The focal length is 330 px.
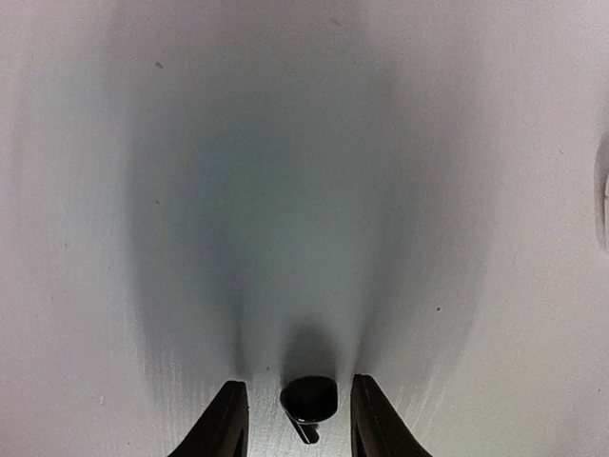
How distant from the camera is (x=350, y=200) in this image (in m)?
0.087

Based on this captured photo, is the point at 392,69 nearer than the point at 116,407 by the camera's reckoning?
Yes

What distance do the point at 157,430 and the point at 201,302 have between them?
0.066 metres

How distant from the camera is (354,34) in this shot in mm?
78

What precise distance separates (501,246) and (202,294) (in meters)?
0.093

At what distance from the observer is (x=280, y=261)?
9.0 cm

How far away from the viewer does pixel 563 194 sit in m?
0.085

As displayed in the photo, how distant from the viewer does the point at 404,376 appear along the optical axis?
0.098m

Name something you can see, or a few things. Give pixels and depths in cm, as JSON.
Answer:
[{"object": "loose black earbud", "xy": [309, 401], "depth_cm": 9.0}]

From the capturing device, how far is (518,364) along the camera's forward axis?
97 millimetres

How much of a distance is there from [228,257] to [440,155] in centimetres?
6.6

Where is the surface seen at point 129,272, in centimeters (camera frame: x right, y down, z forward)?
(-5.2, 1.4, 9.2)

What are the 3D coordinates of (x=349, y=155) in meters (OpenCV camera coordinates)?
(0.014, -0.019, 0.085)

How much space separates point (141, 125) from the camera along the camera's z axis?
0.274ft

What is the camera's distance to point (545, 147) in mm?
82
